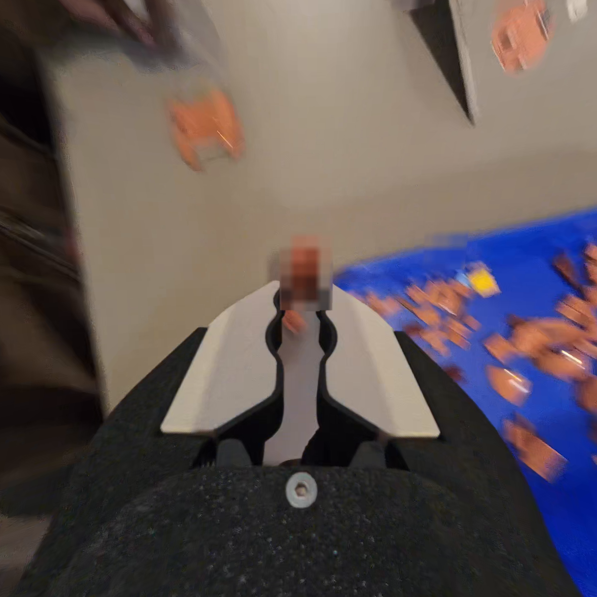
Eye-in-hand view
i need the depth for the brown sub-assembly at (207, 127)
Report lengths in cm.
Approximately 25.3 centimetres.
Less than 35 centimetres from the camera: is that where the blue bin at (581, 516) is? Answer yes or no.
Yes.
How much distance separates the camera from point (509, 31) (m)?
Approximately 0.227 metres.
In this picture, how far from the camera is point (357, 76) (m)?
Approximately 0.264 metres.
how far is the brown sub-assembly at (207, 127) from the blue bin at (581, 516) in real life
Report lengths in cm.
Approximately 44.0 centimetres.
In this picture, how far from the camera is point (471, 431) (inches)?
Approximately 2.5 inches.
